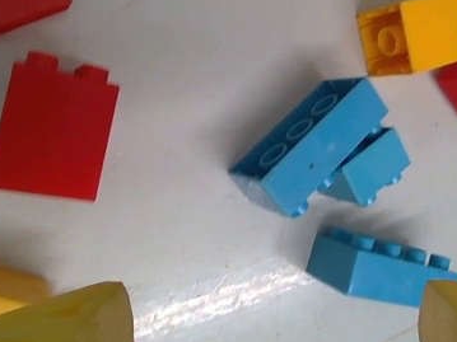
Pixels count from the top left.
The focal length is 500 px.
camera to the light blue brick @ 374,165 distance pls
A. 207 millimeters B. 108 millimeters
A
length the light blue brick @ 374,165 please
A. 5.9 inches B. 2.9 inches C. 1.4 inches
C
